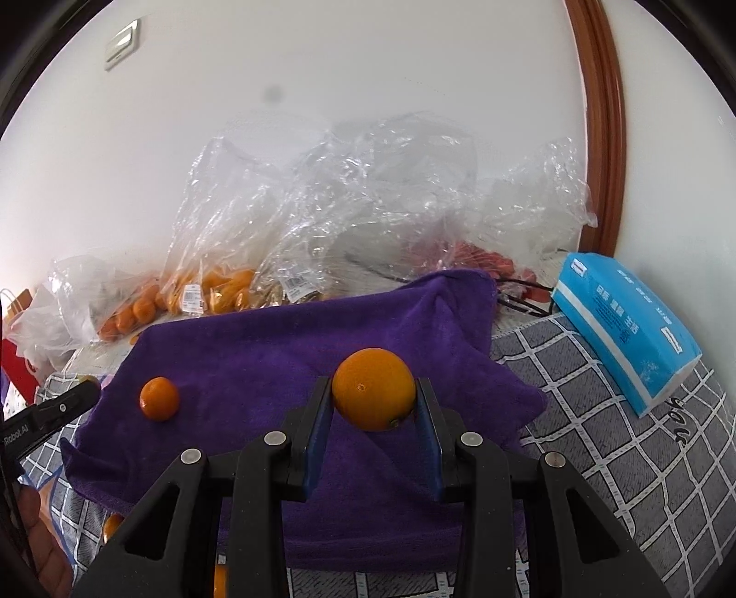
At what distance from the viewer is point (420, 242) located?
0.866 feet

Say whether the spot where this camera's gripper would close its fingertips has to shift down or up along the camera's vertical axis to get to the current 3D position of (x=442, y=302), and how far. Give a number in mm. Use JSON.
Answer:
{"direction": "up", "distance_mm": 46}

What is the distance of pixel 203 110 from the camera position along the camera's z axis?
27.1 cm

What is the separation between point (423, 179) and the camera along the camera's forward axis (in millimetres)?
208

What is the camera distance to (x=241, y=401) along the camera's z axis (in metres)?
0.205

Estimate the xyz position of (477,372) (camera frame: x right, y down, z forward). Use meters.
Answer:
(0.065, 0.037, 0.166)

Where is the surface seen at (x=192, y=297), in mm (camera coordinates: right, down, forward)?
(-235, -20, 315)

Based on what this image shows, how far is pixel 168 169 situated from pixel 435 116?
403mm

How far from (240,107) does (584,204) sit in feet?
1.536

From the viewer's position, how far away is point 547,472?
2.23 inches

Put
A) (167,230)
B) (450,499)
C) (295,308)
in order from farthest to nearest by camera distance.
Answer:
(167,230), (295,308), (450,499)

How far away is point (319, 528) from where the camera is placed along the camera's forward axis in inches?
4.84

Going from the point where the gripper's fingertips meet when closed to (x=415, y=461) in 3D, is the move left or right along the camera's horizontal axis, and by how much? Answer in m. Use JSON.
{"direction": "right", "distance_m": 0.024}

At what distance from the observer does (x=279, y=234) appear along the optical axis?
31.2 centimetres

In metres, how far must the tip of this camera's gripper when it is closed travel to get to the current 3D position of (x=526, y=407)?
0.084

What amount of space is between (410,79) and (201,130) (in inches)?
11.82

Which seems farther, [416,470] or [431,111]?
[431,111]

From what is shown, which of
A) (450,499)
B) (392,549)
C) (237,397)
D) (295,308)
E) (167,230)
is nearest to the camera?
(450,499)

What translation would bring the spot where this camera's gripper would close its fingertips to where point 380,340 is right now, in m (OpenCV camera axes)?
(0.004, -0.013, 0.115)

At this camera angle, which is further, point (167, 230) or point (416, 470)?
point (167, 230)

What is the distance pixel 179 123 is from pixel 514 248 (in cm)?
50.8

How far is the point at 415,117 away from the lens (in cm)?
14.9

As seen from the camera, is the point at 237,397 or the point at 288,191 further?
the point at 288,191

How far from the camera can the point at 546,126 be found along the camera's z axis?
12.20 inches

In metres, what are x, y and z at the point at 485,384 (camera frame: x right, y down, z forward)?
(0.067, 0.042, 0.156)

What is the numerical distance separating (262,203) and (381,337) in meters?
0.220

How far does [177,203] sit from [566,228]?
57.3 cm
